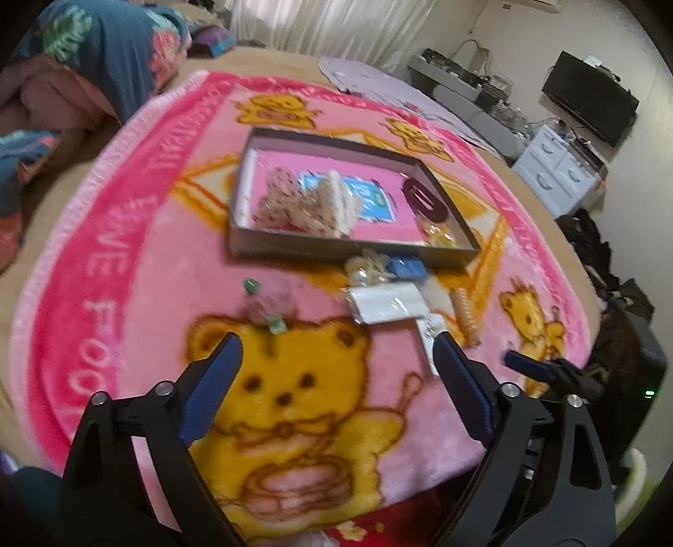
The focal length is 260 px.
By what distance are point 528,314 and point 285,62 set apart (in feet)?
4.293

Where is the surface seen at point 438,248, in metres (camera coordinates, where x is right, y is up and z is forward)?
(0.115, 0.022, 0.276)

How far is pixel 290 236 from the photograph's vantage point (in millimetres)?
223

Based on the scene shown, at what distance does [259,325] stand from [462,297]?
0.725 ft

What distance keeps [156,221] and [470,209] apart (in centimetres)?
51.7

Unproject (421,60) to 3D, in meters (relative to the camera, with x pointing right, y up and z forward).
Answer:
(0.958, 2.310, 2.075)

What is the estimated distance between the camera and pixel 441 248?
0.909 ft

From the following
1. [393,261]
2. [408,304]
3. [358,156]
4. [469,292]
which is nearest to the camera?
[408,304]

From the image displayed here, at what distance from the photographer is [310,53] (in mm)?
1936

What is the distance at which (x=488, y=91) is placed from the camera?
1.680 m

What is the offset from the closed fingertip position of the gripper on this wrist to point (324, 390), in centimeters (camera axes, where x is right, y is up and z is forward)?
(-0.8, -5.7, 5.0)

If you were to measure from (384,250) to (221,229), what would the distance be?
0.560 ft

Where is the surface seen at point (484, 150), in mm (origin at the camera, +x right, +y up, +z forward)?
(644, 510, 901)

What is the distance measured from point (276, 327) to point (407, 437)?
14.3 cm

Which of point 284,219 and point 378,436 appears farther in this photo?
point 284,219

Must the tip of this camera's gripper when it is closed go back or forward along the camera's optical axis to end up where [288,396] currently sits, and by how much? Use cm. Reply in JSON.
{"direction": "forward", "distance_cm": 3.9}

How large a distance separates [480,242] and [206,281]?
410 mm

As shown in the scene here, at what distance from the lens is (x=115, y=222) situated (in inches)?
8.34

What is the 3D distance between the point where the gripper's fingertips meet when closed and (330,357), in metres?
0.078

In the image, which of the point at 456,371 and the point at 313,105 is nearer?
the point at 456,371

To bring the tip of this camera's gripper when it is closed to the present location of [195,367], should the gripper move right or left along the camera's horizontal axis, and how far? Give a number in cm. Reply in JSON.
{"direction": "left", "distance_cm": 5.1}

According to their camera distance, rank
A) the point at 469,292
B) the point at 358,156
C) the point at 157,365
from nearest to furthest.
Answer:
1. the point at 157,365
2. the point at 469,292
3. the point at 358,156

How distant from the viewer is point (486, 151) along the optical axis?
905mm

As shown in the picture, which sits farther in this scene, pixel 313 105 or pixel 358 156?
pixel 313 105

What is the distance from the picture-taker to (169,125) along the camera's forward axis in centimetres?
34.8

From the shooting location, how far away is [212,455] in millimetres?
127

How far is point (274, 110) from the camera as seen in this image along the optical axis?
1.570ft
